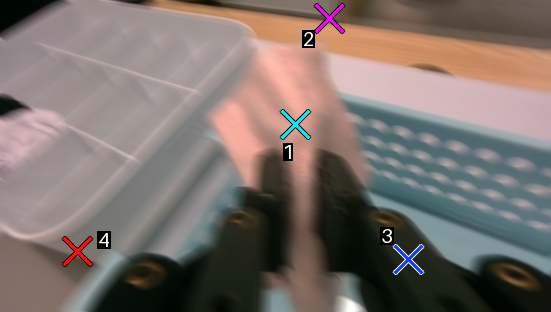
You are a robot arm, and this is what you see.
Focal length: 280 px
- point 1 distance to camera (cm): 9.0
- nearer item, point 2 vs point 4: point 4
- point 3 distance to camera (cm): 5.3
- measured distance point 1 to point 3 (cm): 5.1
